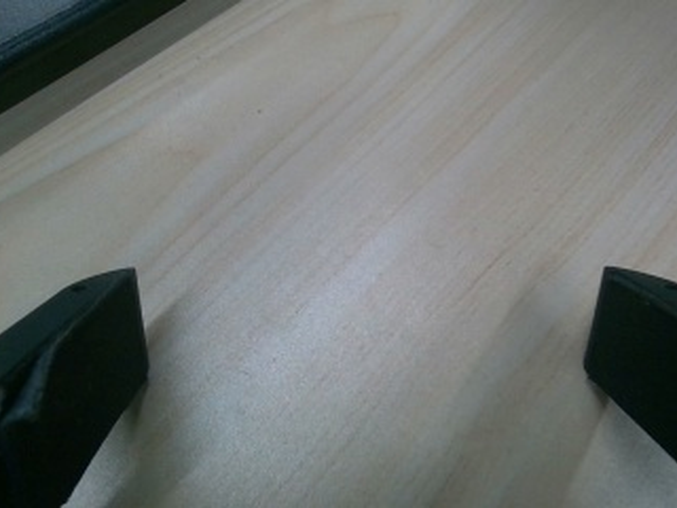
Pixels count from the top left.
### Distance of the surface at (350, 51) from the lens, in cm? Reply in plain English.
The camera is separated from the surface at (350, 51) by 16.3 centimeters.

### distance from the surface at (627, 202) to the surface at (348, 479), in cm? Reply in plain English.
Between the surface at (627, 202) and the surface at (348, 479), the distance is 11.1 centimeters.

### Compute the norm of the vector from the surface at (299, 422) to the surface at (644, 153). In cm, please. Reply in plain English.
A string stretched from the surface at (299, 422) to the surface at (644, 153) would measure 13.0 centimeters.

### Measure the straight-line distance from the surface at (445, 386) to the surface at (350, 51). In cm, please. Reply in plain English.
The straight-line distance between the surface at (445, 386) and the surface at (350, 51) is 11.7 centimeters.

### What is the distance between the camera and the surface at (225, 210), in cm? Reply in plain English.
From the lens, the surface at (225, 210) is about 13.2 centimeters away.

